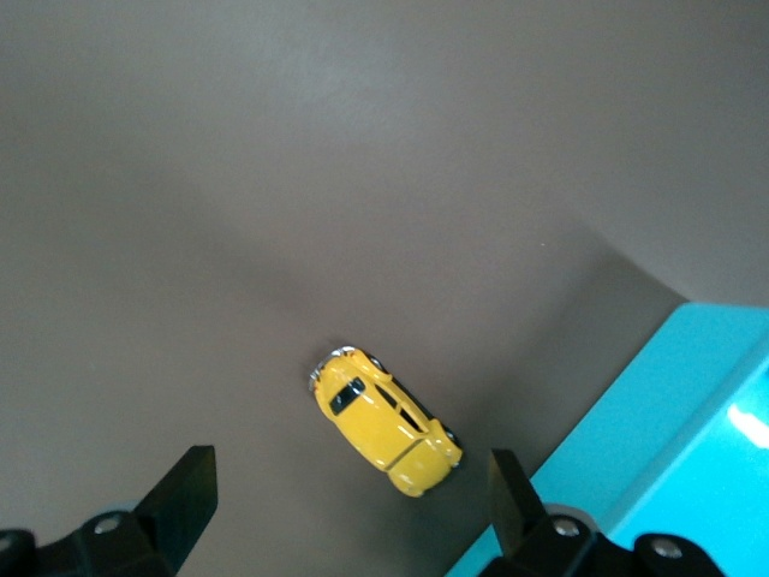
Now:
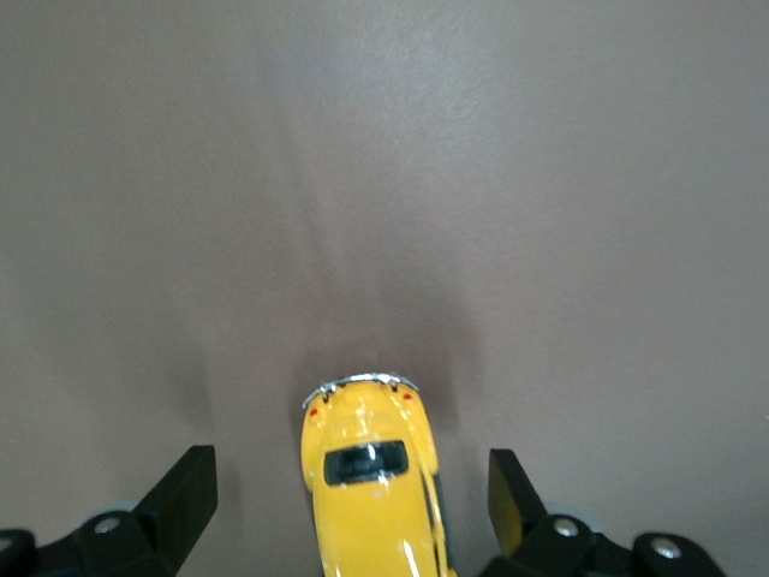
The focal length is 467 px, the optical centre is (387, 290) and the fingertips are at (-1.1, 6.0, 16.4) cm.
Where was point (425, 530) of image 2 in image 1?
[391, 410]
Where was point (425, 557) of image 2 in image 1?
[401, 421]
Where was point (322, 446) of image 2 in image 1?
[326, 400]
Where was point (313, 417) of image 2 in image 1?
[316, 391]
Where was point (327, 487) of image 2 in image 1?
[336, 417]
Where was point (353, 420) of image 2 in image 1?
[333, 381]
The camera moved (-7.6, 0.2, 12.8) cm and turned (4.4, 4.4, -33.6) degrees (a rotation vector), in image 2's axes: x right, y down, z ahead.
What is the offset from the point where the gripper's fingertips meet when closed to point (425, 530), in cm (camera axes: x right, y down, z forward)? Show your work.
Match in image 1: (391, 410)
Lens distortion: small
Corrected for the turn = (391, 410) rotated by (-4.4, -4.4, 33.6) degrees = (277, 419)
Disparity in x = 277 - 425 = -148 px
Pixels from centre = 277 - 387 = -110 px
Depth = (focal length * move right - pixels from centre * move ahead) / disparity = (467 * (-7.6) - (-110) * 12.8) / (-148) = (-3549.2 - (-1408)) / (-148) = -2141.2 / (-148) = 14.5 cm
Right of the camera = (x - centre x) * depth / focal length = (425 - 387) * 14.5 / 467 = 1.2 cm
Down from the camera = (y - centre y) * depth / focal length = (530 - 290) * 14.5 / 467 = 7.5 cm
Offset = (right, down, depth) - fingertips = (1.2, 7.5, 14.5) - (-1.1, 6.0, 16.4) = (2.3, 1.5, -1.9) cm
Would the fingertips close on that exact spot? maybe
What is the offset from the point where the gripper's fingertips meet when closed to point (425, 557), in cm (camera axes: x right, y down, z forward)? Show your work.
Match in image 1: (401, 421)
Lens distortion: small
Corrected for the turn = (401, 421) rotated by (-4.4, -4.4, 33.6) degrees = (279, 435)
Disparity in x = 279 - 425 = -146 px
Pixels from centre = 279 - 387 = -108 px
Depth = (focal length * move right - pixels from centre * move ahead) / disparity = (467 * (-7.6) - (-108) * 12.8) / (-146) = (-3549.2 - (-1382.4)) / (-146) = -2166.8 / (-146) = 14.8 cm
Right of the camera = (x - centre x) * depth / focal length = (425 - 387) * 14.8 / 467 = 1.2 cm
Down from the camera = (y - centre y) * depth / focal length = (557 - 290) * 14.8 / 467 = 8.5 cm
Offset = (right, down, depth) - fingertips = (1.2, 8.5, 14.8) - (-1.1, 6.0, 16.4) = (2.3, 2.5, -1.6) cm
Would the fingertips close on that exact spot? no
